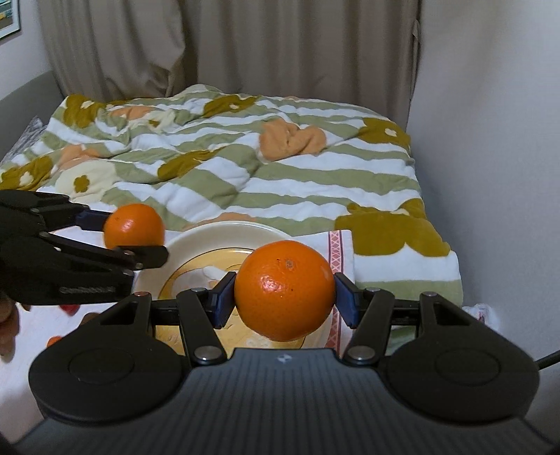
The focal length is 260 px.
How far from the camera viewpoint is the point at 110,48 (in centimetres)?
95.5

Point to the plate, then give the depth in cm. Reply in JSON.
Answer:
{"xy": [196, 242], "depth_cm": 28.7}

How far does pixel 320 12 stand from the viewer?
0.909 meters

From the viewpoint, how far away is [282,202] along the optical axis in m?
0.626

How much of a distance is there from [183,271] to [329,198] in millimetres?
422

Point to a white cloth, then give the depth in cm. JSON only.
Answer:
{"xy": [341, 242], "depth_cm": 32.9}

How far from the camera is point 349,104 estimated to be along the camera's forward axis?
4.104ft

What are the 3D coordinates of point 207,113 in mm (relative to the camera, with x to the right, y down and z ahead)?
(-319, -425, 1002)

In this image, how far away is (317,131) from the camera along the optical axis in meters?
0.822

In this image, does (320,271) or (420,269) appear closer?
(320,271)

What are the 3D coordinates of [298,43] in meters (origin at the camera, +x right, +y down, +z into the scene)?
(0.067, -0.803, 1.029)

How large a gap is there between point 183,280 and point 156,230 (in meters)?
0.097

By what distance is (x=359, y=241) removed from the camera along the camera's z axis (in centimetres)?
44.6

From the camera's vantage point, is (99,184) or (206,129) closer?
(99,184)

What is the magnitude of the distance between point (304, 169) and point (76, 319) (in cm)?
65.7

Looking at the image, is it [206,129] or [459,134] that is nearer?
[459,134]

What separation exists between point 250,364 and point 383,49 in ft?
4.389

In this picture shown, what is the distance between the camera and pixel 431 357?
1.92 inches

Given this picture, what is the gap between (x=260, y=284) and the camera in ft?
0.372
